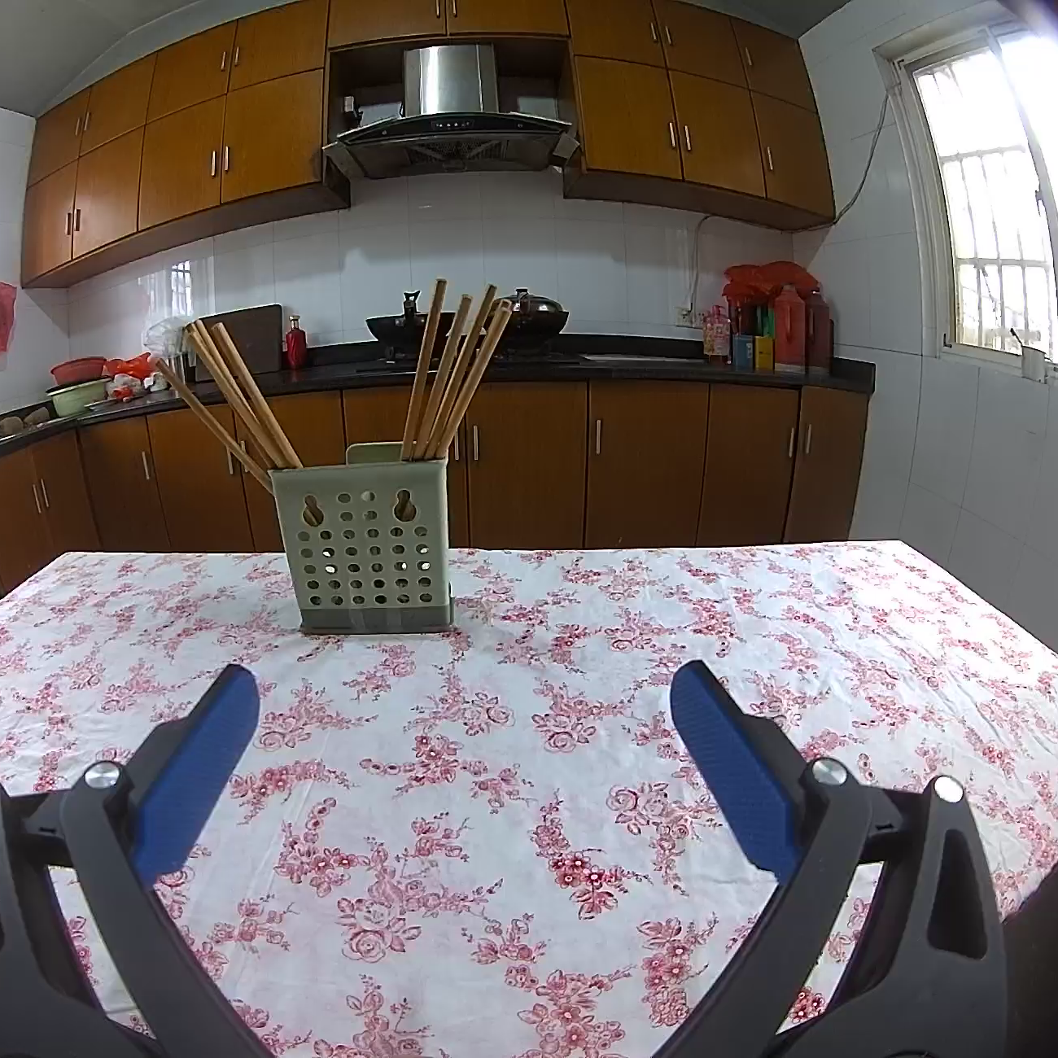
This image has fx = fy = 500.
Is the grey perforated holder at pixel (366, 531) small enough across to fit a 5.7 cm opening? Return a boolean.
False

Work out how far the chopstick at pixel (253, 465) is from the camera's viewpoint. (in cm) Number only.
35.0

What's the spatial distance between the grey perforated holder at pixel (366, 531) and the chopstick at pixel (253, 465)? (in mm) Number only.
101

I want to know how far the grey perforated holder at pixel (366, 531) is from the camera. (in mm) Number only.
360

